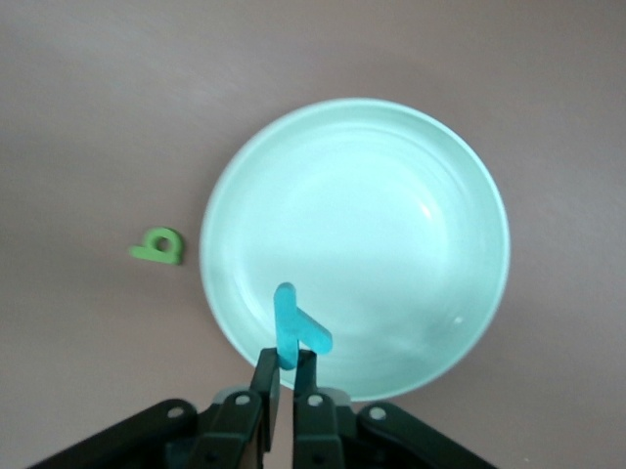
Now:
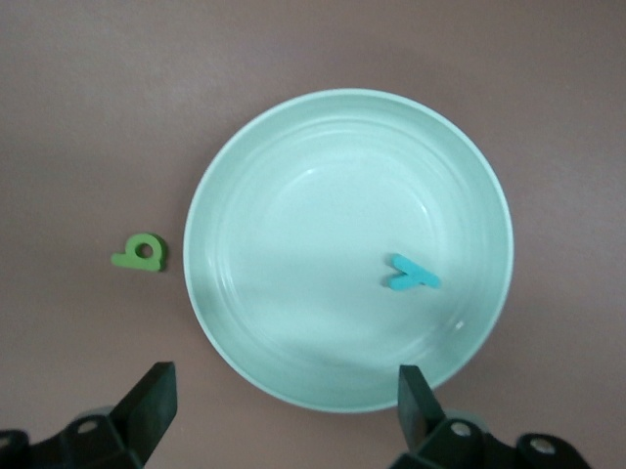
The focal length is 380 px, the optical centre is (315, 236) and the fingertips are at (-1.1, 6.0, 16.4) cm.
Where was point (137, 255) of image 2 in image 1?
[155, 248]
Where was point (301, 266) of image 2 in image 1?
[310, 263]
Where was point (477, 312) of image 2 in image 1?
[473, 311]
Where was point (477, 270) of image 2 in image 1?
[474, 272]
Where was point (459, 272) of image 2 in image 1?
[457, 273]
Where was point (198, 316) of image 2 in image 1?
[212, 307]
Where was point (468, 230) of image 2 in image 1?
[467, 234]
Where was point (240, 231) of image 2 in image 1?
[254, 228]
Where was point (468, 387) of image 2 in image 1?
[462, 384]
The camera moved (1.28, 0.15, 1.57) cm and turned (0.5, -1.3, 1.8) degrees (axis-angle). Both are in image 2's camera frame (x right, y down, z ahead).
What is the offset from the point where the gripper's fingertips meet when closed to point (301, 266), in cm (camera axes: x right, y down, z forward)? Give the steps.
Same point in image 1: (310, 263)
Lens distortion: small
Without the rotation = (310, 263) rotated by (-0.5, 1.3, -1.8) degrees = (320, 266)
Parallax in x = 320 − 301 = 19 px
Pixels from centre = 320 − 315 = 5 px
Depth = (focal length × move right − pixels from centre × move ahead) ÷ parallax = (380 × 1.28 − 5 × 1.57) ÷ 19 = (486.4 − 7.85) ÷ 19 = 478.55 ÷ 19 = 25.2 cm
Right of the camera = (x − centre x) × depth ÷ focal length = (301 − 315) × 25.2 ÷ 380 = -0.9 cm
Down from the camera = (y − centre y) × depth ÷ focal length = (266 − 236) × 25.2 ÷ 380 = 2.0 cm
Offset = (right, down, depth) − fingertips = (-0.9, 2.0, 25.2) − (-1.1, 6.0, 16.4) = (0.2, -4.0, 8.8) cm
Between the fingers? no
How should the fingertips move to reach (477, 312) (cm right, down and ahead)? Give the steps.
Same point in image 1: (473, 311)
Lens distortion: small
Without the rotation = (473, 311) rotated by (-0.5, 1.3, -1.8) degrees = (486, 310)
Parallax in x = 486 − 477 = 9 px, too small to triangulate
Estimated depth ≈ 24.1 cm
Right of the camera = (x − centre x) × depth ÷ focal length = (477 − 315) × 24.1 ÷ 380 = 10.3 cm
Down from the camera = (y − centre y) × depth ÷ focal length = (312 − 236) × 24.1 ÷ 380 = 4.8 cm
Offset = (right, down, depth) − fingertips = (10.3, 4.8, 24.1) − (-1.1, 6.0, 16.4) = (11.4, -1.2, 7.7) cm
Between the fingers? no
